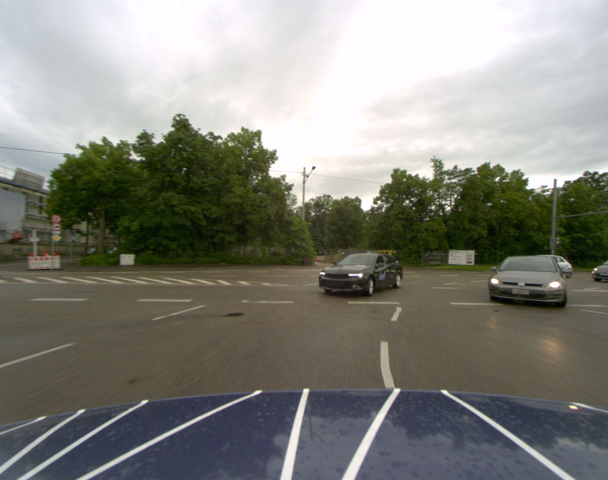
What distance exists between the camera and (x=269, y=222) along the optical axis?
1140 inches

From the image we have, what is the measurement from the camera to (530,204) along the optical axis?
30064mm

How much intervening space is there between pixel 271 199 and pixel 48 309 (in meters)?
19.7

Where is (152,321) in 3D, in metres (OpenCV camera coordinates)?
(-3.45, 1.86, 6.06)

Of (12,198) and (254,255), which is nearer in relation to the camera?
(254,255)

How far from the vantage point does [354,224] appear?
184ft

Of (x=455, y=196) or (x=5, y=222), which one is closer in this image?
(x=455, y=196)

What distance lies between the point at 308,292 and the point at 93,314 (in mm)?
6487

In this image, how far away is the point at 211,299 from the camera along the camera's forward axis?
8.69 meters

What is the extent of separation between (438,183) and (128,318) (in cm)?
3043

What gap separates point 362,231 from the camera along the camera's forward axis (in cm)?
5013

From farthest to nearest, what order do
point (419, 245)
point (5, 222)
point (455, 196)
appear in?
point (5, 222), point (419, 245), point (455, 196)

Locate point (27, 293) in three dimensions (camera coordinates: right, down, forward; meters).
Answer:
(-9.70, 1.89, 9.43)

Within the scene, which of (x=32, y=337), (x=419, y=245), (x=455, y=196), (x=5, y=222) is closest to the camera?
(x=32, y=337)

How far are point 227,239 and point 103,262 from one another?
11.9 metres

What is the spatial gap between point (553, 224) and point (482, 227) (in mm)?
11392

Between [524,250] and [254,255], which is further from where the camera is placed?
[524,250]

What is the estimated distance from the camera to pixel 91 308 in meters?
7.34

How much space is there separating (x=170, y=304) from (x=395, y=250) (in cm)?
2770

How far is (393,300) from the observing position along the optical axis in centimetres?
848

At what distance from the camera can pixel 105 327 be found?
5.62m

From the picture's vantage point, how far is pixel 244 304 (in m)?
7.93

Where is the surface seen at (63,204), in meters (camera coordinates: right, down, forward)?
(-23.56, -3.43, 26.80)
